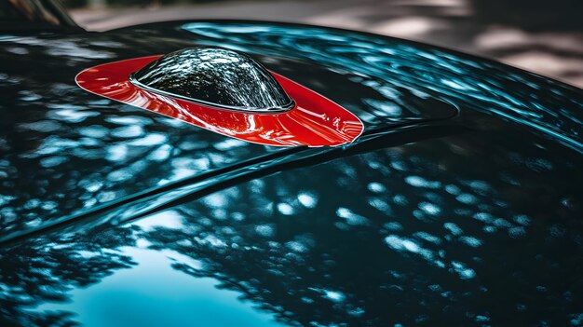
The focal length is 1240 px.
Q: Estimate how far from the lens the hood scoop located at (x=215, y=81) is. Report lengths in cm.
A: 141.3
